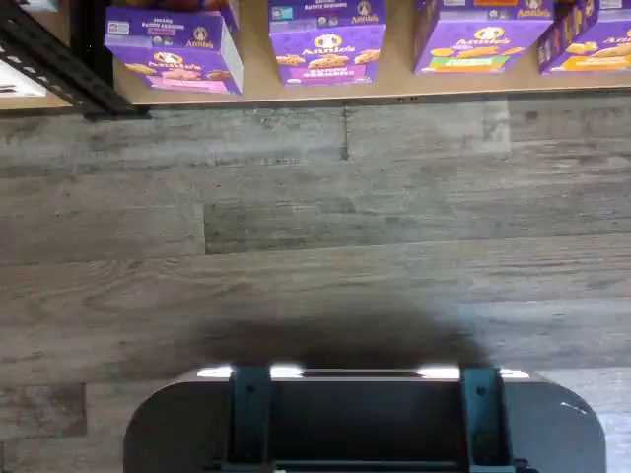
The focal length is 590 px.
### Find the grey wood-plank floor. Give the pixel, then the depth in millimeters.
324,227, 964 mm

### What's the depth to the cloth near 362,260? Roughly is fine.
Not in frame

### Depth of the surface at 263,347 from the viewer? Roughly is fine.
956 mm

